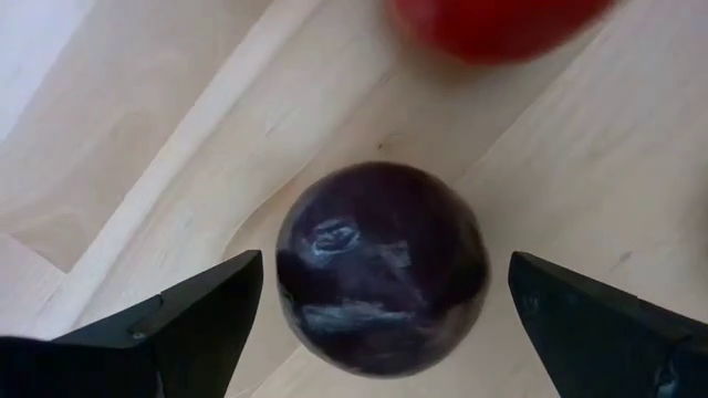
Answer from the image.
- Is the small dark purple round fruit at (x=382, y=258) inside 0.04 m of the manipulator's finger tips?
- Yes
